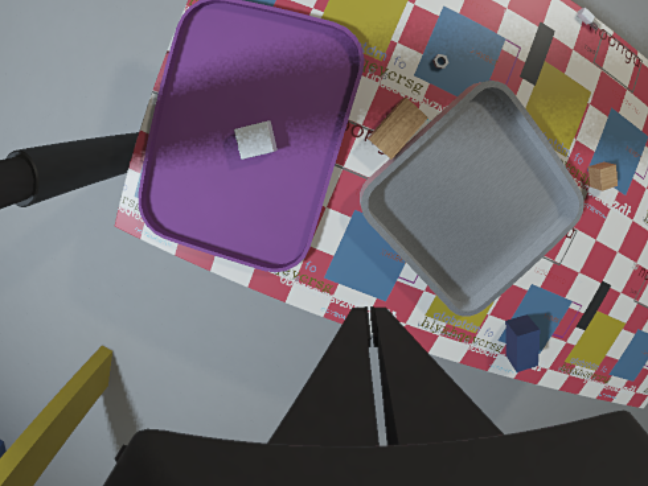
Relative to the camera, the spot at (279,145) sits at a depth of 46.4 centimetres.
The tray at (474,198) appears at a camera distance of 47.6 centimetres.
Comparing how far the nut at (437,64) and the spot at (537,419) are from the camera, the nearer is the nut at (437,64).
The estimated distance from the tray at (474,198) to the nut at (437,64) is 17.6 centimetres.
